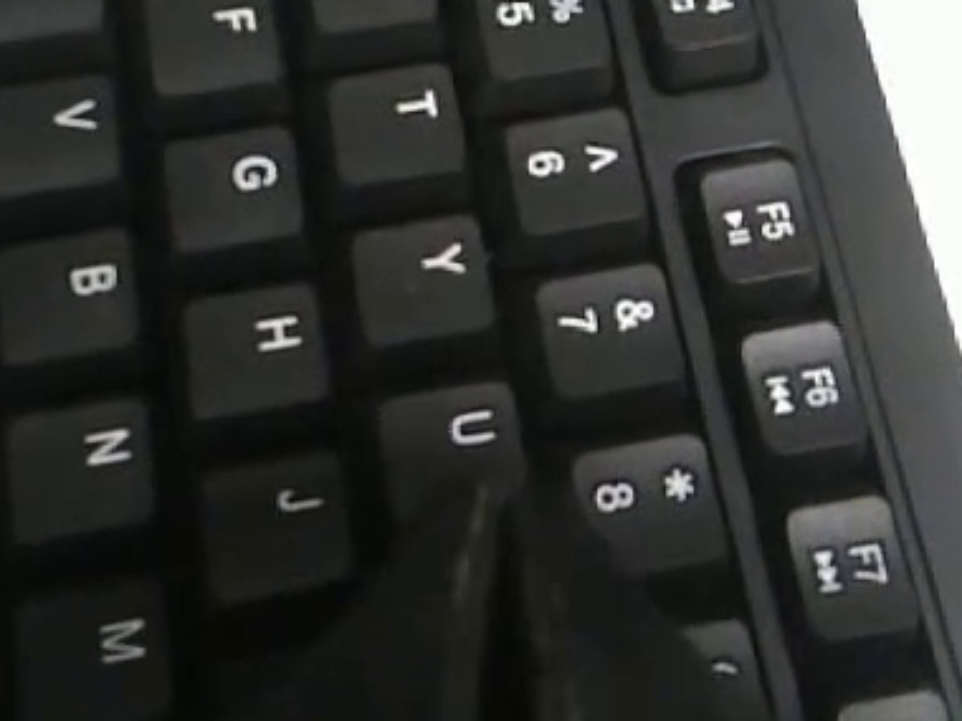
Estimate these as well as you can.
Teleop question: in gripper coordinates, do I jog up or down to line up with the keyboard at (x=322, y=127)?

Up.

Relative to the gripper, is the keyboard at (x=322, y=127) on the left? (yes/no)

Yes.

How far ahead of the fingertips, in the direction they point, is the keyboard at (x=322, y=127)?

Approx. 39 mm.

